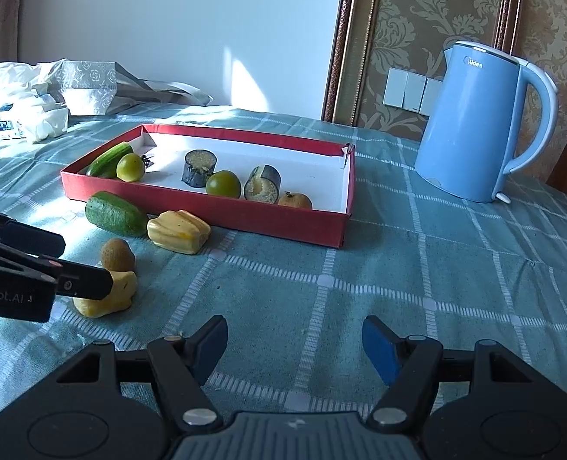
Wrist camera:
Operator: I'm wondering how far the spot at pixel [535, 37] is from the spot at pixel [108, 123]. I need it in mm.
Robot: 1015 mm
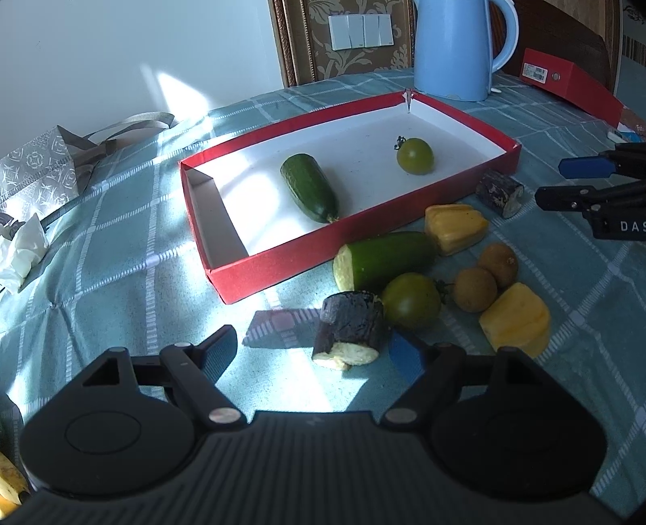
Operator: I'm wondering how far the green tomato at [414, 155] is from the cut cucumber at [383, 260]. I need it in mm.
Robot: 133 mm
